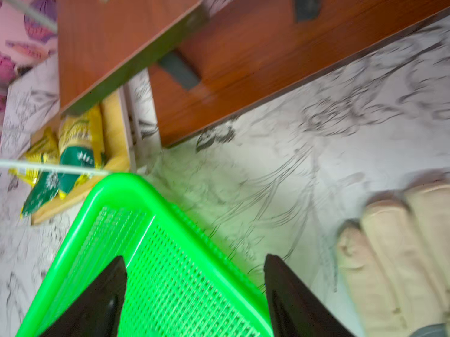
As the image shows it, is the green basket at pixel <190, 293> left or right of the beige glove at pixel <415, 264>?

left

What depth direction, closer to the camera or farther from it, takes the green basket at pixel <190, 293> to the beige glove at pixel <415, 264>?

closer

